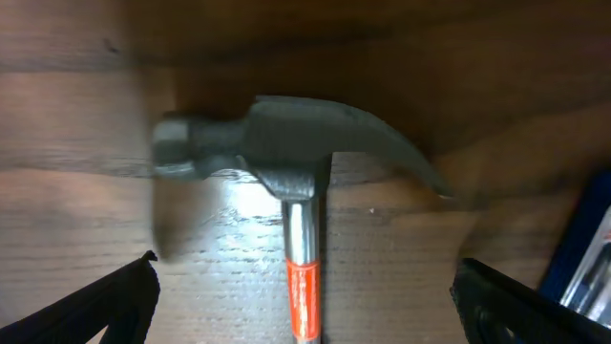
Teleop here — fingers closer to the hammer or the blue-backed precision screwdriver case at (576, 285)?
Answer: the hammer
